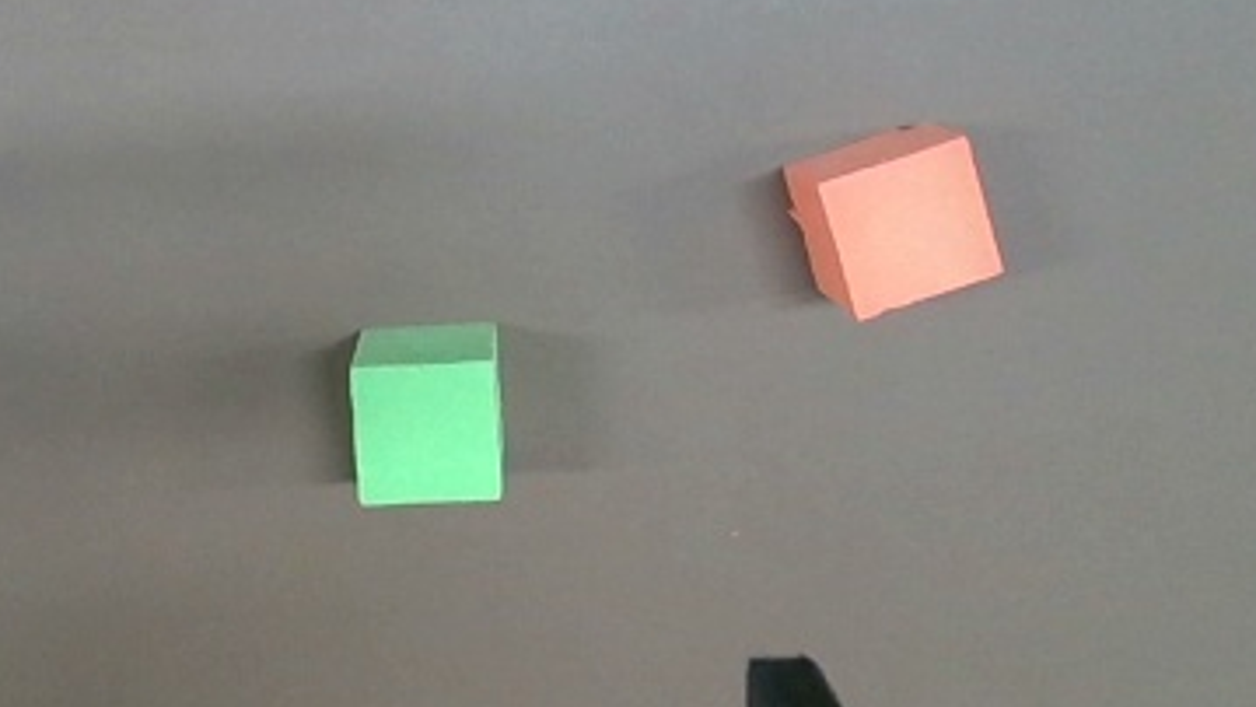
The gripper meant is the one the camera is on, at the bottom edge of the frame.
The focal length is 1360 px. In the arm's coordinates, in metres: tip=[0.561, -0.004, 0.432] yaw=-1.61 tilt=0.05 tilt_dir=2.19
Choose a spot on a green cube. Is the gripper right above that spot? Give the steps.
Green cube: pixel (421, 383)
Going straight down, the gripper lands at: (449, 176)
Error right in the picture ~ -0.010 m
Error up in the picture ~ -0.076 m
Picture right, in the arm's axes = (cos(yaw), sin(yaw)) = (cos(-1.61), sin(-1.61)) = (-0.039, -0.999)
Picture up, in the arm's axes = (-sin(yaw), cos(yaw)) = (0.999, -0.039)
Move = error right * picture right + error up * picture up = -0.010 * (-0.039, -0.999) + (-0.076) * (0.999, -0.039) = (-0.076, 0.013) m
Target = tip + move = (0.561, -0.004) + (-0.076, 0.013) = (0.485, 0.009) m
Distance to move = sqrt((-0.076)**2 + 0.013**2) = 0.077 m
Lined up (within 0.02 m)? 0.077 >= 0.02, so no
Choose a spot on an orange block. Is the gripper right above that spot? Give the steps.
Orange block: pixel (890, 208)
Going straight down, the gripper lands at: (449, 176)
Error right in the picture ~ 0.175 m
Error up in the picture ~ -0.005 m
Picture right, in the arm's axes = (cos(yaw), sin(yaw)) = (cos(-1.61), sin(-1.61)) = (-0.039, -0.999)
Picture up, in the arm's axes = (-sin(yaw), cos(yaw)) = (0.999, -0.039)
Move = error right * picture right + error up * picture up = 0.175 * (-0.039, -0.999) + (-0.005) * (0.999, -0.039) = (-0.012, -0.175) m
Target = tip + move = (0.561, -0.004) + (-0.012, -0.175) = (0.549, -0.179) m
Distance to move = sqrt((-0.012)**2 + (-0.175)**2) = 0.175 m
Lined up (within 0.02 m)? 0.175 >= 0.02, so no
